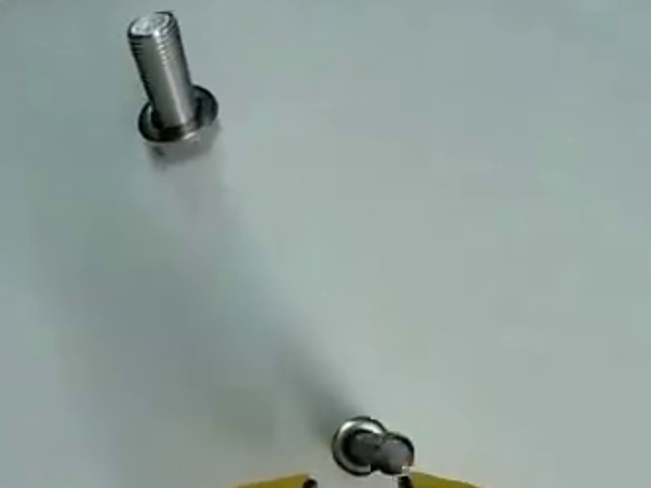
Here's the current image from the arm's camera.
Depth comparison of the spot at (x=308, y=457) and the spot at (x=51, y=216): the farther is the spot at (x=51, y=216).
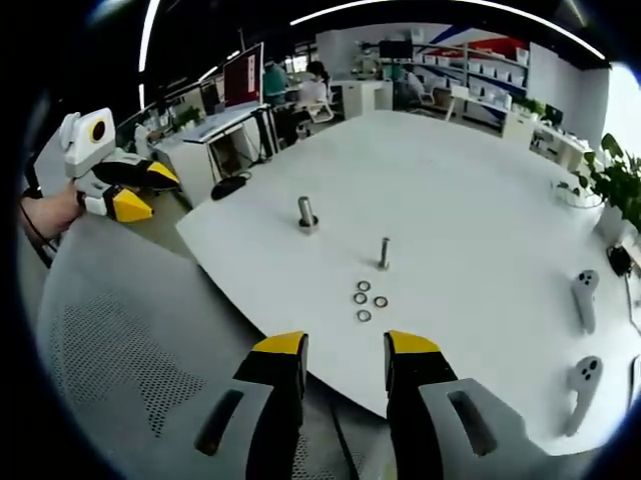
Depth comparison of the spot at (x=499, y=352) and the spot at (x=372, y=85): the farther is the spot at (x=372, y=85).
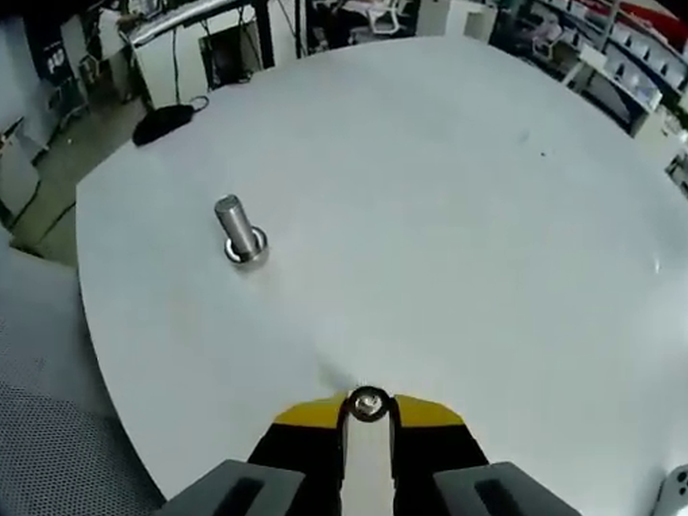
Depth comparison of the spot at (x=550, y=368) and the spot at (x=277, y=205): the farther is the spot at (x=277, y=205).
